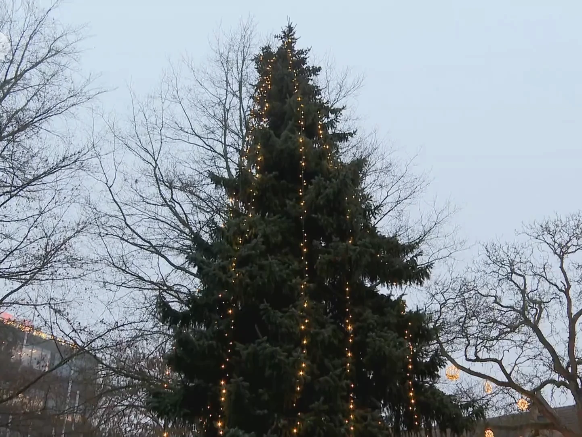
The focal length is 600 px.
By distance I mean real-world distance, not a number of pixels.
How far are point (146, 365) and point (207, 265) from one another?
5.19m

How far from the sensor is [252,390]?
20.5 feet

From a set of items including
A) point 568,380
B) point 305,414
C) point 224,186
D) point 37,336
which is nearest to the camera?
point 305,414

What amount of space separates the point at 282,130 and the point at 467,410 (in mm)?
4332

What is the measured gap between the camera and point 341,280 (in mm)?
7191

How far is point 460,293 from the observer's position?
16064mm

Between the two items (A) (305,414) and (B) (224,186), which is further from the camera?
(B) (224,186)

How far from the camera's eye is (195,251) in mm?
7421

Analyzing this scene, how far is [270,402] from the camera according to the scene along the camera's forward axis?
244 inches

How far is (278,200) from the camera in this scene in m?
7.63

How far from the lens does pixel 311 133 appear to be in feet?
27.7

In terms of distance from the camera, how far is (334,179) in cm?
716

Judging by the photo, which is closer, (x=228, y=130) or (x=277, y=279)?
(x=277, y=279)

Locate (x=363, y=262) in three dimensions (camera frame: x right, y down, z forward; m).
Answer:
(0.84, 0.51, 6.80)

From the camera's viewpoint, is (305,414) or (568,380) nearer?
(305,414)

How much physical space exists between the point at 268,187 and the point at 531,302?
1284 cm

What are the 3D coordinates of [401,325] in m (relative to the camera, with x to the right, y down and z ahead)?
(1.30, 1.26, 6.99)

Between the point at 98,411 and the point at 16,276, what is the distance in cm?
401

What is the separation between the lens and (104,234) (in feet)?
35.2

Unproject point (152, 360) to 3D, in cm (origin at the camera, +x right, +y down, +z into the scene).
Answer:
(-253, 261, 1104)

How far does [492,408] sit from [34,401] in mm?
12275

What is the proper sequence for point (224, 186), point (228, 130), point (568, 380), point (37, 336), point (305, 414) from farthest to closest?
point (568, 380) > point (228, 130) > point (37, 336) > point (224, 186) > point (305, 414)

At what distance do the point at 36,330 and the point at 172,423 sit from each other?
12.8ft
